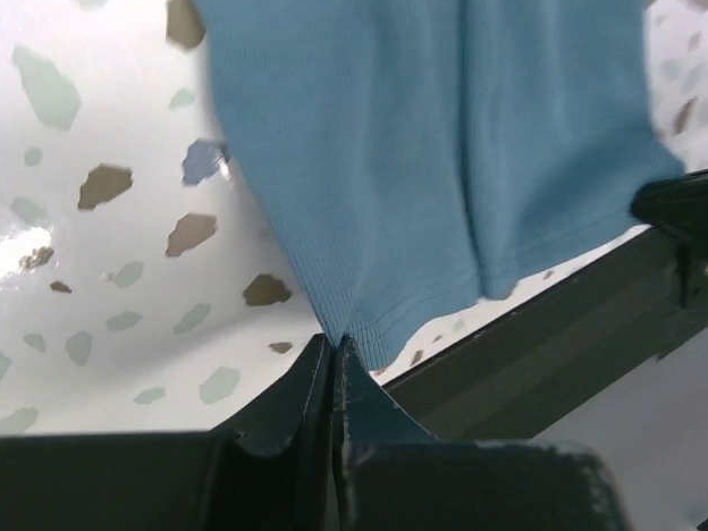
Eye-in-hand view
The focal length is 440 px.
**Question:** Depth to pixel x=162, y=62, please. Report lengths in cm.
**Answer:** Looks like 13.5 centimeters.

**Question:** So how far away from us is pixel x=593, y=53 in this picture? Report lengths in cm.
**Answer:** About 19.6 centimeters from the camera.

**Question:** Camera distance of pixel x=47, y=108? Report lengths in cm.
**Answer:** Pixel x=47, y=108 sits about 12.8 centimeters away.

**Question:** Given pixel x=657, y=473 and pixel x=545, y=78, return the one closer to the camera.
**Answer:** Pixel x=545, y=78 is the nearer one.

